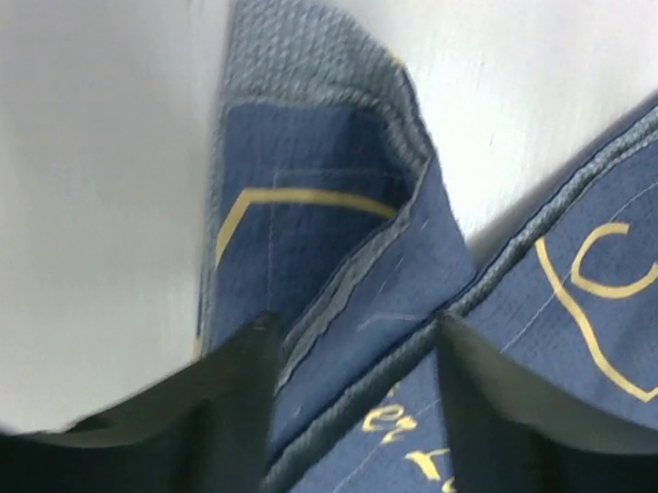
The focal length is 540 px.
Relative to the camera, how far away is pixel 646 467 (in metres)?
0.043

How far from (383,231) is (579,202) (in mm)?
71

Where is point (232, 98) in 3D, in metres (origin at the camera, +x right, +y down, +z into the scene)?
(-0.026, -0.040, 0.146)

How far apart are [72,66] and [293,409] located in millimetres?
117

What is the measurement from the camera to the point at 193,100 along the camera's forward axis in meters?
0.145

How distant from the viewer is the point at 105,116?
142mm

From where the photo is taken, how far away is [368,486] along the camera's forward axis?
204 millimetres

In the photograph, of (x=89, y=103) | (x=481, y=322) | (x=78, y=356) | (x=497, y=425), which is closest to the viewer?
(x=497, y=425)

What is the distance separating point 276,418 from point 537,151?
0.121 metres

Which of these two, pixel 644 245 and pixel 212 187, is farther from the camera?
pixel 644 245

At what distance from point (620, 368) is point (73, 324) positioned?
20.6 centimetres

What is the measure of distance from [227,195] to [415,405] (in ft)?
0.324

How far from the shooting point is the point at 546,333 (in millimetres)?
197

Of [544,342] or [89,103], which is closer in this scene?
[89,103]

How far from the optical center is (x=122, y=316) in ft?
0.530

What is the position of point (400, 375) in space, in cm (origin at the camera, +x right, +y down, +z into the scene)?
(2.4, 4.3, 17.8)

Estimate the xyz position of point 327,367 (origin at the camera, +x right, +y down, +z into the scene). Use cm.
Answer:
(0.0, 3.9, 17.1)

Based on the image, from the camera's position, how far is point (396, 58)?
152mm

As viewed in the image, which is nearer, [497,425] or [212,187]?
[497,425]

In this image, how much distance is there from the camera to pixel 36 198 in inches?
5.70

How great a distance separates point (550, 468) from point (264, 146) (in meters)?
0.113

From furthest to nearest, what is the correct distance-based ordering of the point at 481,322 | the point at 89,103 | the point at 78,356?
the point at 481,322, the point at 78,356, the point at 89,103

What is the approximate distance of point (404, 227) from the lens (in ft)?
0.517
